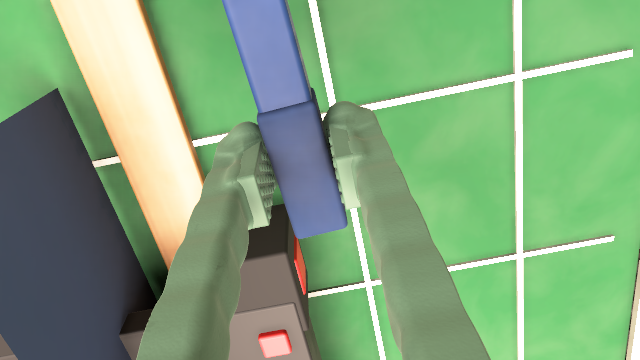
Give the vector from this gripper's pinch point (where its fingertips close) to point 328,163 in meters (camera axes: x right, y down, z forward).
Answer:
(0.010, 0.007, -0.013)

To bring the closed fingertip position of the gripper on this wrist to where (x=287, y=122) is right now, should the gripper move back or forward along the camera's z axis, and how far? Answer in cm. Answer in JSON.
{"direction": "back", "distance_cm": 2.0}

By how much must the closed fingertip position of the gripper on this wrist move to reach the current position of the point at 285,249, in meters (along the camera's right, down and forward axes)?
(-0.010, 0.047, 0.068)

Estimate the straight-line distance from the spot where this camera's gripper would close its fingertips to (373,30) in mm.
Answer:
99

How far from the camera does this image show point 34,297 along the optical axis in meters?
0.20

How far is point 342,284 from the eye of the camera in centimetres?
31.4

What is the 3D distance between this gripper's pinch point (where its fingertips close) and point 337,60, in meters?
0.09

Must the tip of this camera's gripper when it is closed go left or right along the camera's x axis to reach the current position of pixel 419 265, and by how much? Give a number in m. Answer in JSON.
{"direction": "right", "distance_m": 0.026}

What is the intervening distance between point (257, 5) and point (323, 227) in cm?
7.8

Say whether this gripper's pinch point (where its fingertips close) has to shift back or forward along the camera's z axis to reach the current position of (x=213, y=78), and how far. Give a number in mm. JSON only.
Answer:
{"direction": "forward", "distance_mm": 75}

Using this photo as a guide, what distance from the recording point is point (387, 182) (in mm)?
120

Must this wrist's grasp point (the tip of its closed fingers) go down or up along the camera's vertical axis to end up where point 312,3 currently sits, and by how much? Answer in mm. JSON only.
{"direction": "up", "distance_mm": 74}

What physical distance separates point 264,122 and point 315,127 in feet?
0.05

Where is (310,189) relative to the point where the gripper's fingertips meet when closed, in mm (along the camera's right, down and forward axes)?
(4, 15, -9)

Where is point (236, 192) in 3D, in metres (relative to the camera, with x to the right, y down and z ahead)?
(-0.024, 0.004, 0.136)

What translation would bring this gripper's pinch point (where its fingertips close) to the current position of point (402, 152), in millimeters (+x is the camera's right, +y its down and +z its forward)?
(55, -4, 99)

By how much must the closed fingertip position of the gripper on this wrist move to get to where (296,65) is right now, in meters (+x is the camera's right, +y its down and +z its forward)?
(0.000, -0.023, -0.026)

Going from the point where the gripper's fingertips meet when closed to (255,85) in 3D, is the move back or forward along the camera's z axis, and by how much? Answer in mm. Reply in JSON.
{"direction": "back", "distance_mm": 24}

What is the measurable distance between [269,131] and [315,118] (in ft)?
0.05

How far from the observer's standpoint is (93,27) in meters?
0.23
